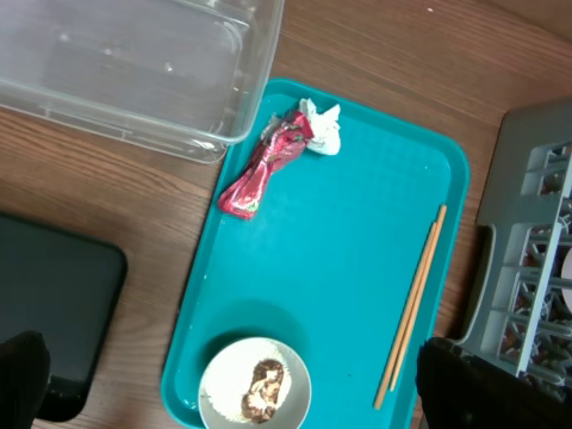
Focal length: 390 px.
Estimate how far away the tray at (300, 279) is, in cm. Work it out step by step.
Physical span ≈ 30.3 cm
Edges: (200, 243), (437, 303)
Span in pixels = √((437 − 200)² + (303 − 243)²) = 244 px
Distance from the camera = focal length × physical span ÷ span in pixels = 390 × 30.3 ÷ 244 = 48.4 cm
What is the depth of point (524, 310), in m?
0.414
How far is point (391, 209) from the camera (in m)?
0.486
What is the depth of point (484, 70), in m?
0.518
